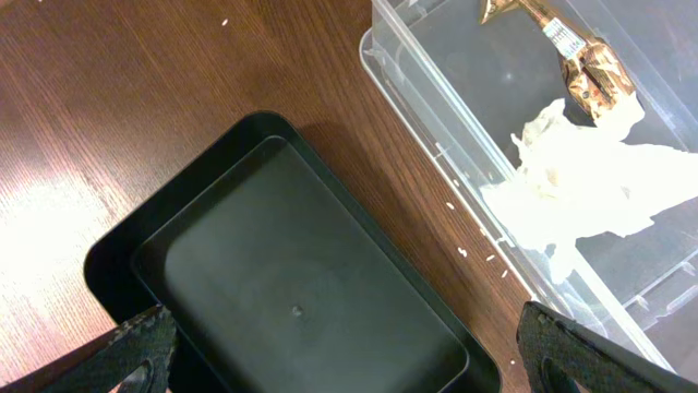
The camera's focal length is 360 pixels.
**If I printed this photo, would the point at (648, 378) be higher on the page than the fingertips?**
No.

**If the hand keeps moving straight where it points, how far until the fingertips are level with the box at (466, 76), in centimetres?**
Estimated 24.6 centimetres.

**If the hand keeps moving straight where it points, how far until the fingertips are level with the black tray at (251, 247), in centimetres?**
Estimated 17.6 centimetres.

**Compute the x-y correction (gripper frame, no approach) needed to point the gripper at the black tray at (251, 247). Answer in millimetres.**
It's 82 millimetres to the left and 95 millimetres down.

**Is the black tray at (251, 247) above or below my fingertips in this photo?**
The black tray at (251, 247) appears above the fingertips in the photo.

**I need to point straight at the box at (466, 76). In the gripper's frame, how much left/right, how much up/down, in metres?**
To center the box at (466, 76) on the tool axis, the gripper moves 0.100 metres to the right and 0.032 metres up.

